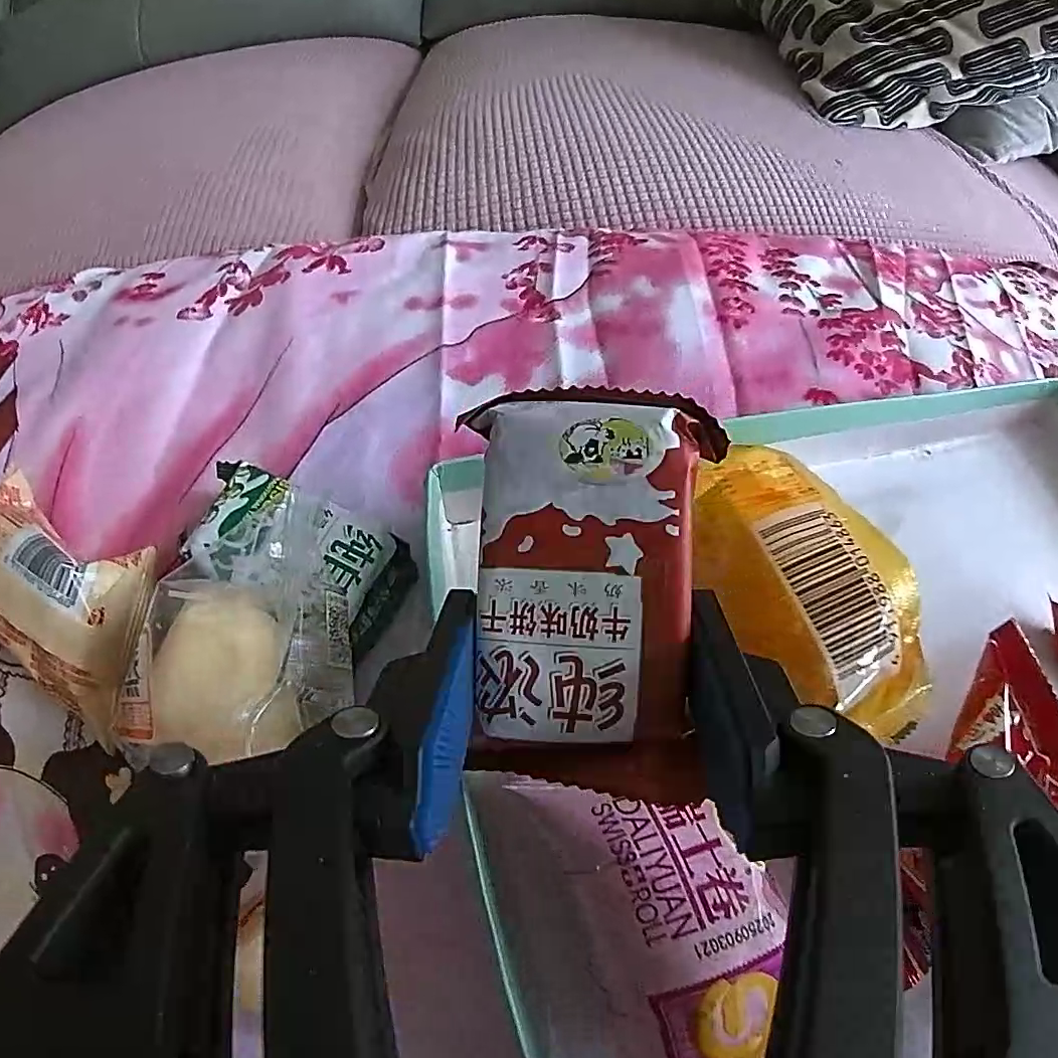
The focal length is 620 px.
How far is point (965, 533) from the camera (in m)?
0.20
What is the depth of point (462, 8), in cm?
66.7
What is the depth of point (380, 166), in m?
0.43
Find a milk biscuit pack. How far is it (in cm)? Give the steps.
Pixel: (586, 578)
Edge pixels: (592, 390), (592, 743)
Apparent size = 743 - 390 = 353 px
Real size ≈ 6.4 cm
Distance = focal length × real size / apparent size = 620 × 6.4 / 353 = 11.2 cm
